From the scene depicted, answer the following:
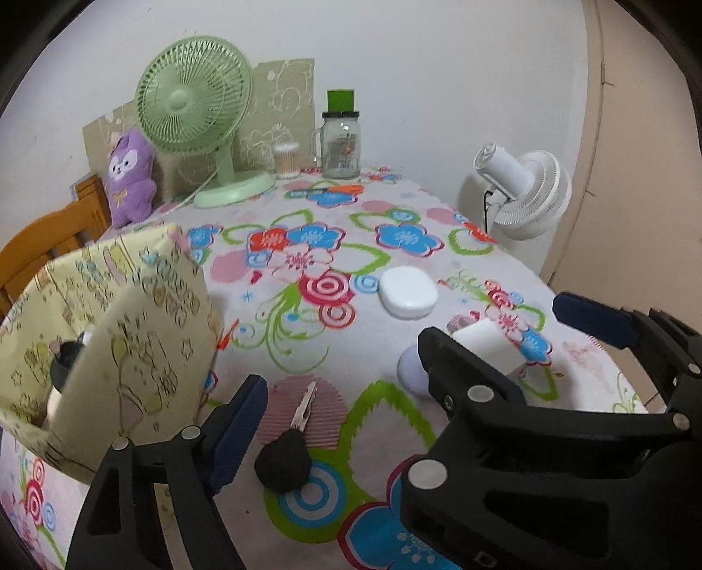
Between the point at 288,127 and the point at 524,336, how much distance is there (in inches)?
23.95

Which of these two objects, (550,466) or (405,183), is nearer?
(550,466)

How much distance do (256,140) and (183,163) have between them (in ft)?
0.601

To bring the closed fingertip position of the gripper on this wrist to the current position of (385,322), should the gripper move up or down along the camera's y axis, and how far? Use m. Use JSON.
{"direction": "up", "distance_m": 0.023}

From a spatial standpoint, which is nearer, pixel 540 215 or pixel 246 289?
pixel 246 289

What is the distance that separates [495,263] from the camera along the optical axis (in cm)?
27.6

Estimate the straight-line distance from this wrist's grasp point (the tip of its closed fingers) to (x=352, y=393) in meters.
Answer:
0.040

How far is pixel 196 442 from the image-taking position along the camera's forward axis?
0.064 metres

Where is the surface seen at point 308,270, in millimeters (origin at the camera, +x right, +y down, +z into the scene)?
(-45, -36, 262)

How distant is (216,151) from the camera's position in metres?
0.400

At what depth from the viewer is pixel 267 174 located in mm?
484

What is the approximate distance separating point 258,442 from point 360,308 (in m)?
0.131

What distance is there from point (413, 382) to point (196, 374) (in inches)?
5.45

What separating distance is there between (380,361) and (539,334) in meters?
0.147

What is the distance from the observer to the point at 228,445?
7.0 cm

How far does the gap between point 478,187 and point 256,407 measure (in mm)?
894

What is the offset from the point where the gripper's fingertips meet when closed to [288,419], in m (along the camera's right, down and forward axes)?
(-0.039, 0.034, 0.020)

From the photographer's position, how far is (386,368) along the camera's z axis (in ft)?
0.585

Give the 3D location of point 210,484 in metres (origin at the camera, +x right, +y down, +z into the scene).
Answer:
(-0.040, 0.050, 0.055)

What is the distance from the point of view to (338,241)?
0.992ft

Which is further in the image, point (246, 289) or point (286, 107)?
point (286, 107)

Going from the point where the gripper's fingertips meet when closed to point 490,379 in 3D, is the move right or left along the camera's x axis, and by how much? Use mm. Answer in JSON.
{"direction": "right", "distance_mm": 39}

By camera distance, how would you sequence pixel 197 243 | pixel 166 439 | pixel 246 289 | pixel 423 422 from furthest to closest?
pixel 197 243 > pixel 246 289 > pixel 423 422 > pixel 166 439

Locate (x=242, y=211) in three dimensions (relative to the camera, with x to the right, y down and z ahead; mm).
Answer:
(-178, -151, 387)

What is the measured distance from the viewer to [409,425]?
5.81 inches

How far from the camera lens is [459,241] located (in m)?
0.308

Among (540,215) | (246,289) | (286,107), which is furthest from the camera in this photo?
(540,215)
